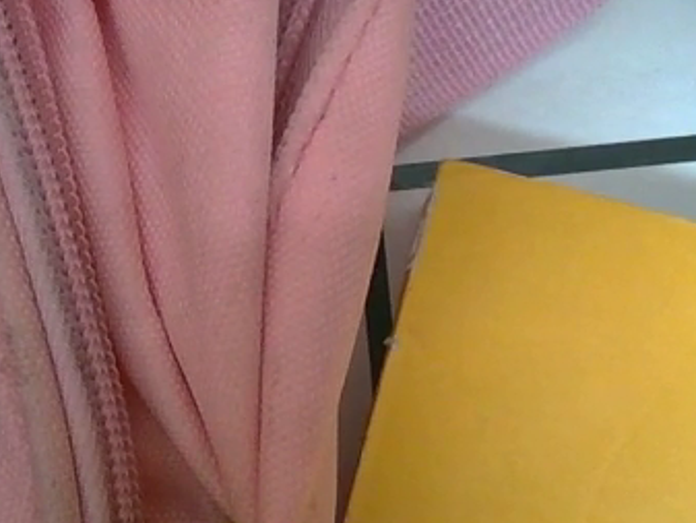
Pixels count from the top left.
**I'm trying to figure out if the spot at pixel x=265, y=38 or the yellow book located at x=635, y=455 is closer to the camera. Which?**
spot at pixel x=265, y=38

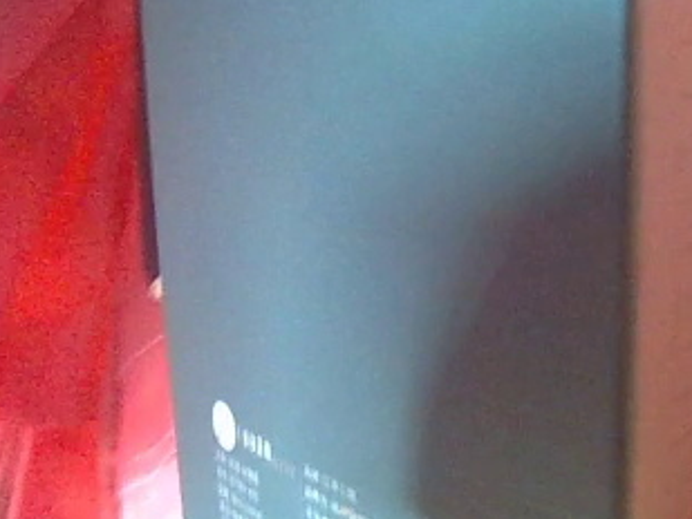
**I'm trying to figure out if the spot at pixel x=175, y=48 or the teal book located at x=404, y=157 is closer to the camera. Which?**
teal book located at x=404, y=157

